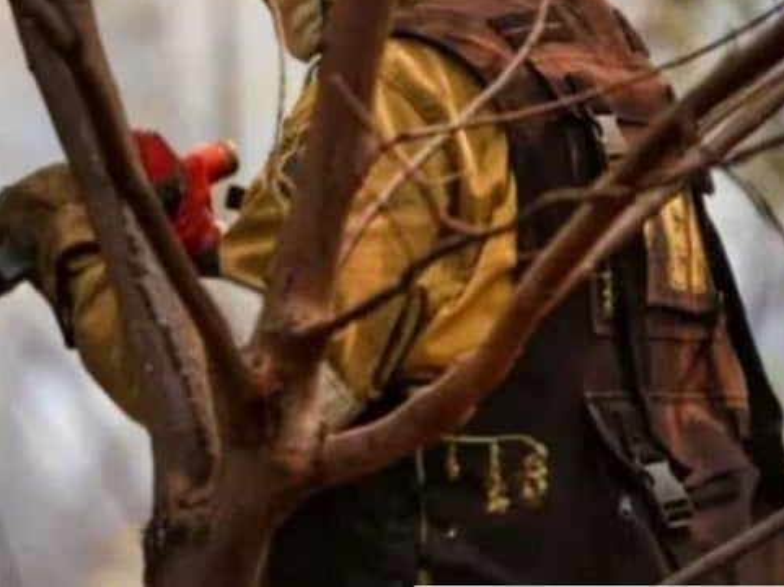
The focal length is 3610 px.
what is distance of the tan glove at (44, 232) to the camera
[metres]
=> Close to 2.78 m.
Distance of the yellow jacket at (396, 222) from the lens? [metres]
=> Approximately 2.47 m.
